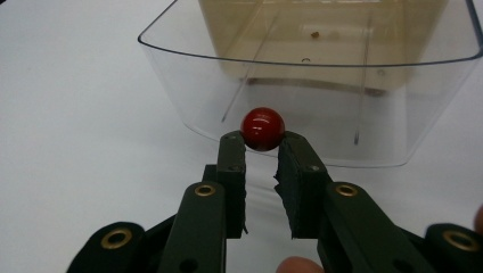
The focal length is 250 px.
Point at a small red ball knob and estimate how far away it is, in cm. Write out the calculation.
Pixel: (262, 129)
Endpoints: (240, 129), (284, 129)
Span in the image = 284 − 240 = 44 px
True span ≈ 1.8 cm
Depth = focal length × true span ÷ span in the image = 250 × 1.8 ÷ 44 = 10.2 cm
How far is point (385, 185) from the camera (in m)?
0.137
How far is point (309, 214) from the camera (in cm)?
7.7
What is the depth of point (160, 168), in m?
0.176
